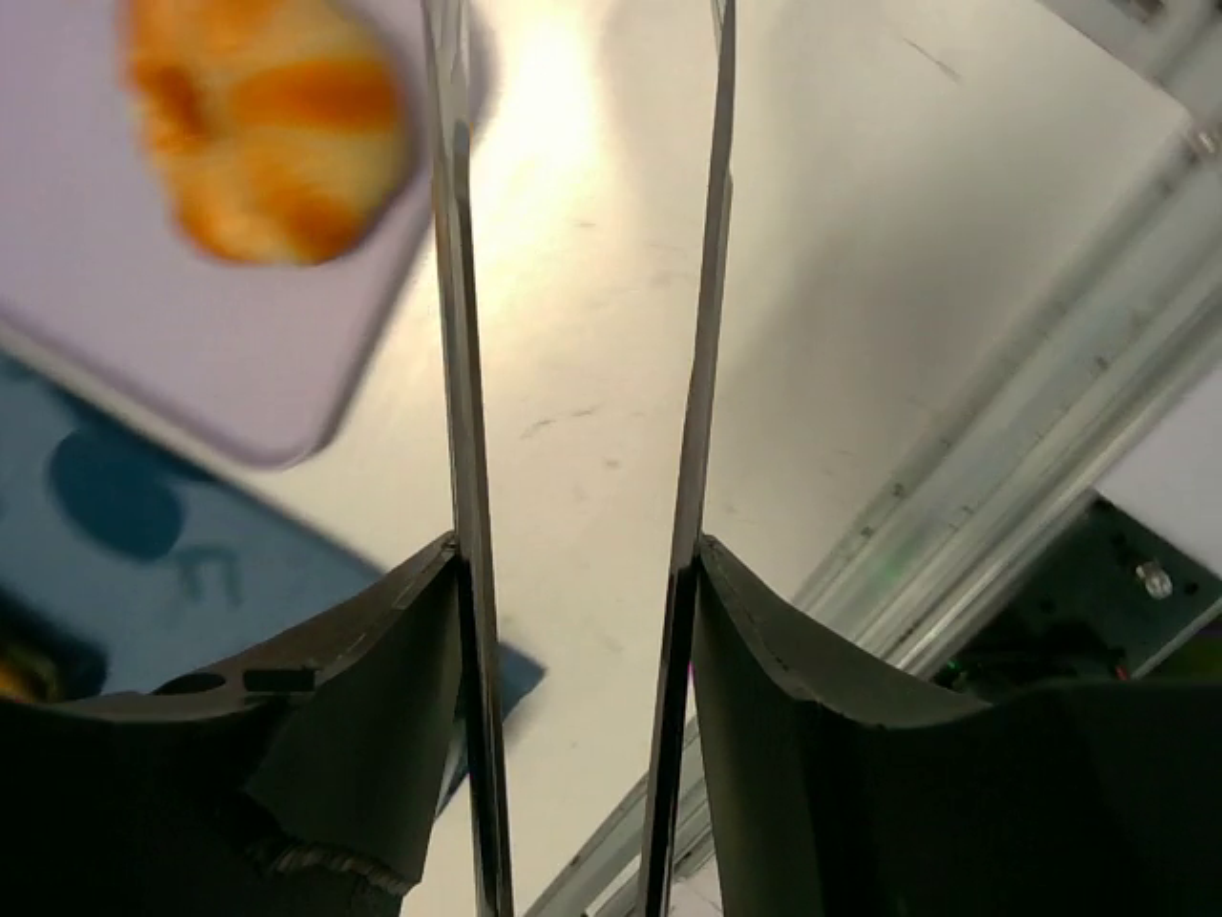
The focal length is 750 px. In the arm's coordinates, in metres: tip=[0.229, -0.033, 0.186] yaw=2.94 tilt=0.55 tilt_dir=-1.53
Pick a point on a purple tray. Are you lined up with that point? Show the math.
Purple tray: pixel (243, 354)
Where the gripper would land: (657, 362)
Gap right in the image ≈ -0.185 m
Gap up in the image ≈ -0.002 m
Image right, in the arm's axes = (cos(yaw), sin(yaw)) = (cos(2.94), sin(2.94)) = (-0.980, 0.200)
Image up, in the arm's axes = (-sin(yaw), cos(yaw)) = (-0.200, -0.980)
Move = gap right · image right + gap up · image up = -0.185 · (-0.980, 0.200) + (-0.002) · (-0.200, -0.980) = (0.182, -0.035) m
Goal = tip + move = (0.229, -0.033) + (0.182, -0.035) = (0.411, -0.068) m
Distance to move = √(0.182² + (-0.035)²) = 0.185 m
Lined up (within 0.02 m)? 0.185 ≥ 0.02, so no
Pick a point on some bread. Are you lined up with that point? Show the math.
Bread: pixel (270, 104)
Where the gripper would land: (657, 362)
Gap right in the image ≈ -0.127 m
Gap up in the image ≈ 0.094 m
Image right, in the arm's axes = (cos(yaw), sin(yaw)) = (cos(2.94), sin(2.94)) = (-0.980, 0.200)
Image up, in the arm's axes = (-sin(yaw), cos(yaw)) = (-0.200, -0.980)
Move = gap right · image right + gap up · image up = -0.127 · (-0.980, 0.200) + 0.094 · (-0.200, -0.980) = (0.106, -0.118) m
Goal = tip + move = (0.229, -0.033) + (0.106, -0.118) = (0.335, -0.151) m
Distance to move = √(0.106² + (-0.118)²) = 0.159 m
Lined up (within 0.02 m)? 0.159 ≥ 0.02, so no
